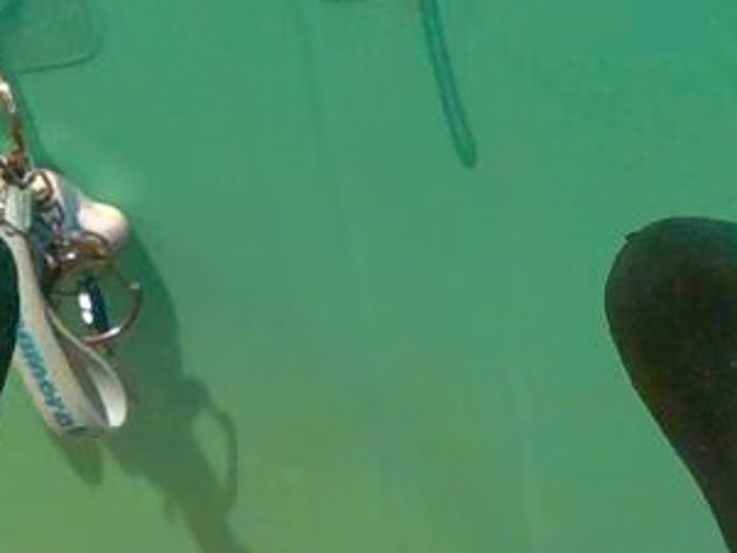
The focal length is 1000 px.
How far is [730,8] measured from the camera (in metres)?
0.199

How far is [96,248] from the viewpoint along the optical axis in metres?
0.232

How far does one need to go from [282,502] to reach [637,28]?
18.7 cm

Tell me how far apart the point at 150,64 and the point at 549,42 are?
3.28 inches

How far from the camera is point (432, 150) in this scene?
222 millimetres

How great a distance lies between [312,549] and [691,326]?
0.262 metres

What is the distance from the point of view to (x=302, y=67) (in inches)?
8.15

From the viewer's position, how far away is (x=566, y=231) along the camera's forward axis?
0.783 feet

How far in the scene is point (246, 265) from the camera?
0.247 meters

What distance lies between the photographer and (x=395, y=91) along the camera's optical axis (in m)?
0.212

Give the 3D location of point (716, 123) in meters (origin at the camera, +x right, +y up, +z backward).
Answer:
(0.073, 0.033, -0.218)

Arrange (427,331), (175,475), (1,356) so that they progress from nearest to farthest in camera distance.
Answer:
(1,356) → (427,331) → (175,475)

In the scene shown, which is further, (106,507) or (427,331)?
(106,507)

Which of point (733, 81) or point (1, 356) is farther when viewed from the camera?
point (733, 81)

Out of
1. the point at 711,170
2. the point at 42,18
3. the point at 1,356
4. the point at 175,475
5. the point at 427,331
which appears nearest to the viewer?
the point at 1,356

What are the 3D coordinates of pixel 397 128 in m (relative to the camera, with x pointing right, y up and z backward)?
(0.006, 0.032, -0.218)

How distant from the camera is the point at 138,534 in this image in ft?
1.096

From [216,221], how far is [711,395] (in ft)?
0.528

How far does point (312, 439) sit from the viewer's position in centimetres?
29.7

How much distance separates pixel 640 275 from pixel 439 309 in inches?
6.10

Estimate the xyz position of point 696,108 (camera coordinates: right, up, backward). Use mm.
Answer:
(68, 35, -215)

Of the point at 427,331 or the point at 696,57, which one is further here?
the point at 427,331

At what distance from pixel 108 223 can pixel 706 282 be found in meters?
0.168
